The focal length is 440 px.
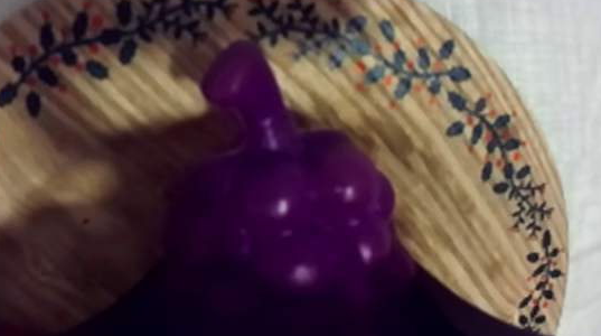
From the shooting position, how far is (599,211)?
0.201m

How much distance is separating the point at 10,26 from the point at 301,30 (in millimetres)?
94

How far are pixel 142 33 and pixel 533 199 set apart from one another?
0.545 ft

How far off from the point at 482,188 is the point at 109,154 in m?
0.139

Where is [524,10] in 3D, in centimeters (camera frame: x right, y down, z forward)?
(10.0, -7.0, 16.5)

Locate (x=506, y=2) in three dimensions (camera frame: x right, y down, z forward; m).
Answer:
(0.089, -0.071, 0.161)

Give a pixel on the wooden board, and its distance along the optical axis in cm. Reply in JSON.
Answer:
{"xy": [66, 190], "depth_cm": 12.8}

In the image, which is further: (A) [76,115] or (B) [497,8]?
(B) [497,8]

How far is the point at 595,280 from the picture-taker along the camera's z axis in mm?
213

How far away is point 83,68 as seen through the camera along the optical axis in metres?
0.119

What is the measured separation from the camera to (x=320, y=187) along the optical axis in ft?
0.335

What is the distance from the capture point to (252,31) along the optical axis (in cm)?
13.0

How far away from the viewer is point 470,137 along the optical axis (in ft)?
0.513

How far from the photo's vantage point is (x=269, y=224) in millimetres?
100

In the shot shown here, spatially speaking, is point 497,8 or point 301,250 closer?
point 301,250

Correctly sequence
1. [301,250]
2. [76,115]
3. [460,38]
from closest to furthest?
[301,250], [76,115], [460,38]

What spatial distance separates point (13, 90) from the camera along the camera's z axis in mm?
114

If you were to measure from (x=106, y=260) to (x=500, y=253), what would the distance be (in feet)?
0.524
